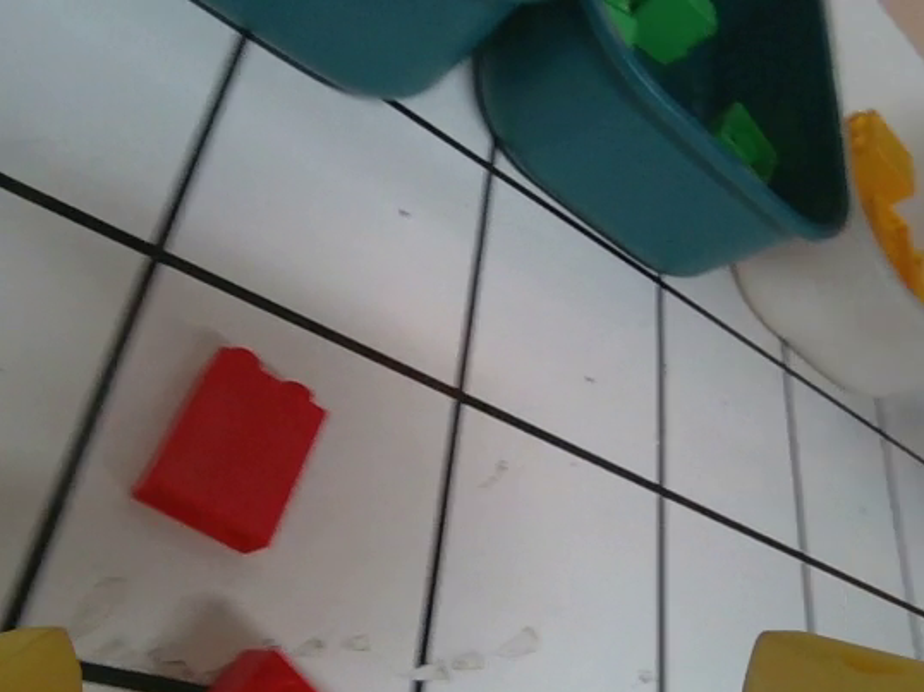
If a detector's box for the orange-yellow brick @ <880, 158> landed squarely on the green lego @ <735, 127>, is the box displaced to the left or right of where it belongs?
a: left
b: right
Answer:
a: left
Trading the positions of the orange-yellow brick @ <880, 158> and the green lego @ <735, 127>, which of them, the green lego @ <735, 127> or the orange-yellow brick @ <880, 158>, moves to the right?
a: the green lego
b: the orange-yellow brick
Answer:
a: the green lego
